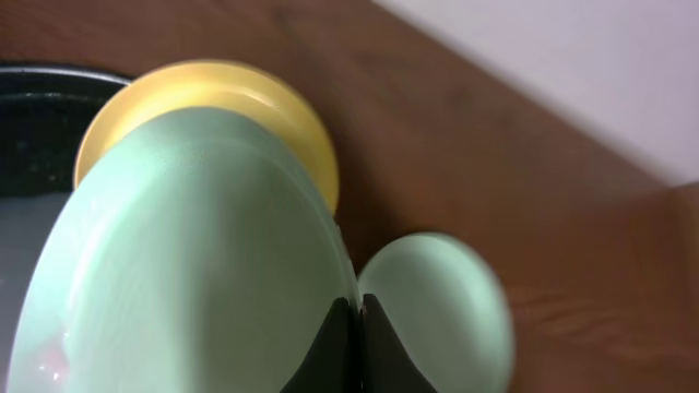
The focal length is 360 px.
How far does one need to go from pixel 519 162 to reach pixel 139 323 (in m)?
0.474

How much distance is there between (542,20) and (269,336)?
0.511 m

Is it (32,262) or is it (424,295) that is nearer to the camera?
(32,262)

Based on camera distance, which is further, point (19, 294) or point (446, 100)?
point (446, 100)

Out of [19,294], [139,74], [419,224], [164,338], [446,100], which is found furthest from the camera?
[446,100]

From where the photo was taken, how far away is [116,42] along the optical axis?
0.306 meters

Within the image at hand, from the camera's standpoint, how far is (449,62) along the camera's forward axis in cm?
48.0

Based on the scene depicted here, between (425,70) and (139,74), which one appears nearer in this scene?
(139,74)

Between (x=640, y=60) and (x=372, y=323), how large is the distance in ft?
1.974

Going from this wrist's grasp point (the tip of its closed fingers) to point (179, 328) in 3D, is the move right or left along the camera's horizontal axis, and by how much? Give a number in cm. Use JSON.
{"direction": "left", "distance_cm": 6.7}

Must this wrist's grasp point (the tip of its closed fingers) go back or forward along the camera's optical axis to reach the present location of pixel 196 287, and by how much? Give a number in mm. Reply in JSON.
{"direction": "forward", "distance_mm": 48}

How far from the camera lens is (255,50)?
0.361 metres

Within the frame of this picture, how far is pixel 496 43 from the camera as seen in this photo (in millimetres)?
500

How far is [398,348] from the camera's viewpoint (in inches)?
2.58

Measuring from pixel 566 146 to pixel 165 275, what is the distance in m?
0.575

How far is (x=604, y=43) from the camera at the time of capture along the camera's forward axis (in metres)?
0.465

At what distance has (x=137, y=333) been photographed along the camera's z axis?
0.475ft

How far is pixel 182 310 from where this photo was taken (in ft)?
0.467

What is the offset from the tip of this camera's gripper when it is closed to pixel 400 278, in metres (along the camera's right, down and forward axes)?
(0.051, 0.044, 0.239)

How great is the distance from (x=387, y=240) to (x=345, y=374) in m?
0.298

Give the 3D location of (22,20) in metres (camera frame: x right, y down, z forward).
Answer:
(-0.258, -0.139, 0.281)

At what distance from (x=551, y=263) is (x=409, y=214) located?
215 mm

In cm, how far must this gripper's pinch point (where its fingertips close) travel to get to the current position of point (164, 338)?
9.0

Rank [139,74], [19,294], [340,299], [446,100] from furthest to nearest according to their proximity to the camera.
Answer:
1. [446,100]
2. [139,74]
3. [19,294]
4. [340,299]

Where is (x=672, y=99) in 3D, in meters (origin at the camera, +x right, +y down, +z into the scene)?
(0.489, -0.143, 0.527)

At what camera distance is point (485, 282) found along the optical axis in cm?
37.3

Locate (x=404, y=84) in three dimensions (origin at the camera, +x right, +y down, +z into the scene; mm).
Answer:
(72, -136, 434)
